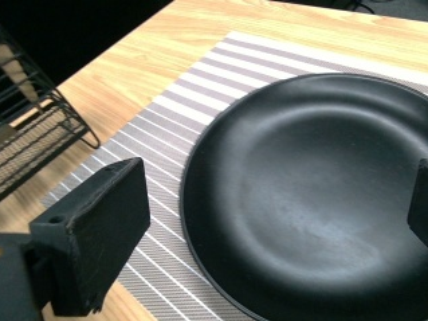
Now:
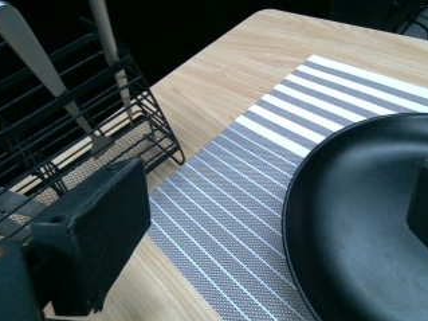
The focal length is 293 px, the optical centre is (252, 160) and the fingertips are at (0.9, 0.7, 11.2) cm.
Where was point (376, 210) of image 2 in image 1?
[275, 168]
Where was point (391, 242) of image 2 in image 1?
[287, 197]
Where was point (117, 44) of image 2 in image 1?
out of view
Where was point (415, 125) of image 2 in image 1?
[314, 86]
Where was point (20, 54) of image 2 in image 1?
out of view
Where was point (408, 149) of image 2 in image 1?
[309, 109]
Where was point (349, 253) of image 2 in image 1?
[248, 211]
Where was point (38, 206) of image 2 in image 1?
out of view
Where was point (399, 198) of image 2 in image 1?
[297, 155]
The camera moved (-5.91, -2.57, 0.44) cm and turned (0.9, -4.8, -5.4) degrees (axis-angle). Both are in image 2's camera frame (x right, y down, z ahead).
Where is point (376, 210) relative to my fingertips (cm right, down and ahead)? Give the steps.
Same point in image 1: (275, 168)
Lens distortion: small
Corrected for the turn = (275, 168) rotated by (-0.9, 4.8, 5.4) degrees = (299, 176)
Disparity in x = 299 - 376 = -77 px
Pixels from centre = 299 - 252 = 47 px
Depth = (focal length * move right - pixels from centre * move ahead) / disparity = (293 * (-5.91) - 47 * 0.44) / (-77) = (-1731.63 - 20.68) / (-77) = -1752.31 / (-77) = 22.8 cm
Right of the camera = (x - centre x) * depth / focal length = (376 - 252) * 22.8 / 293 = 9.6 cm
Down from the camera = (y - centre y) * depth / focal length = (210 - 160) * 22.8 / 293 = 3.9 cm
Offset = (right, down, depth) - fingertips = (9.6, 3.9, 22.8) - (0.9, 0.7, 11.2) = (8.7, 3.2, 11.6) cm
Between the fingers? no
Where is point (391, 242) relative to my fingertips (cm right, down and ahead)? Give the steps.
Same point in image 1: (287, 197)
Lens distortion: small
Corrected for the turn = (287, 197) rotated by (-0.9, 4.8, 5.4) degrees = (308, 207)
Disparity in x = 308 - 391 = -83 px
Pixels from centre = 308 - 252 = 56 px
Depth = (focal length * move right - pixels from centre * move ahead) / disparity = (293 * (-5.91) - 56 * 0.44) / (-83) = (-1731.63 - 24.64) / (-83) = -1756.27 / (-83) = 21.2 cm
Right of the camera = (x - centre x) * depth / focal length = (391 - 252) * 21.2 / 293 = 10.1 cm
Down from the camera = (y - centre y) * depth / focal length = (242 - 160) * 21.2 / 293 = 5.9 cm
Offset = (right, down, depth) - fingertips = (10.1, 5.9, 21.2) - (0.9, 0.7, 11.2) = (9.2, 5.2, 10.0) cm
Between the fingers? no
